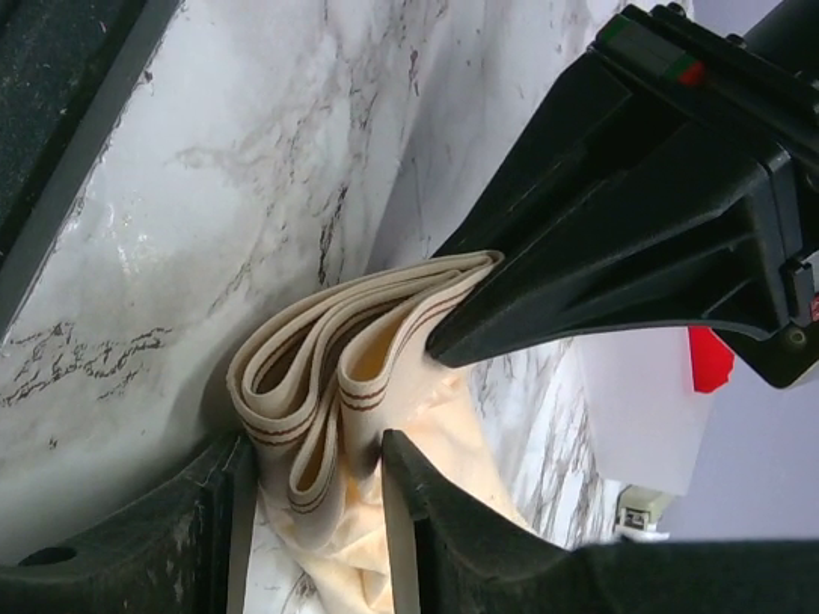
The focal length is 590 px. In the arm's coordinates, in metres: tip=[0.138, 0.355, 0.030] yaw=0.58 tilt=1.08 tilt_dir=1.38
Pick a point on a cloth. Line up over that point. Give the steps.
Cloth: pixel (338, 370)
Spot straight below the gripper: (317, 443)
Gap right in the image ~ -0.005 m, after correcting for the viewing angle (in raw pixels, the point is right of the landing spot)
Gap up in the image ~ 0.020 m
Image right, in the arm's axes = (cos(yaw), sin(yaw)) = (cos(0.58), sin(0.58)) = (0.836, 0.548)
Image up, in the arm's axes = (-sin(yaw), cos(yaw)) = (-0.548, 0.836)
Move = gap right * image right + gap up * image up = -0.005 * (0.836, 0.548) + 0.020 * (-0.548, 0.836) = (-0.015, 0.014) m
New position = tip + move = (0.138, 0.355) + (-0.015, 0.014) = (0.123, 0.369) m
Length of the move = sqrt((-0.015)**2 + 0.014**2) = 0.021 m
Already lined up (within 0.02 m)? 0.021 >= 0.02, so no
